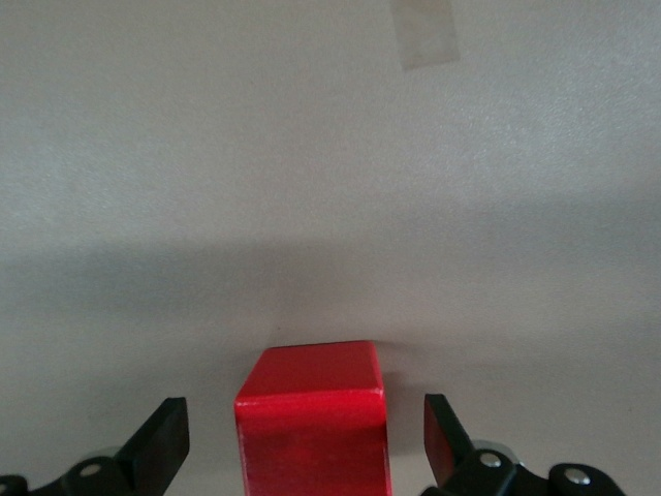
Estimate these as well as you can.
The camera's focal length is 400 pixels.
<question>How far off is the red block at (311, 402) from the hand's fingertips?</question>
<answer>0.036m in a straight line.</answer>
